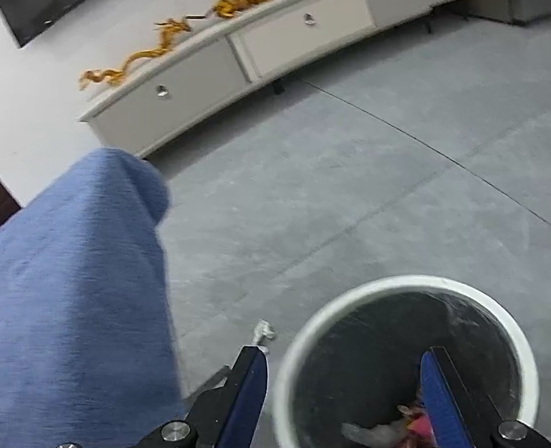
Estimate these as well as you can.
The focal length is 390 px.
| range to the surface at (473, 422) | 7cm. |
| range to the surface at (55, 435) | 17cm. |
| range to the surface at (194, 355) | 80cm. |
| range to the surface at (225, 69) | 143cm. |
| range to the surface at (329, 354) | 41cm. |
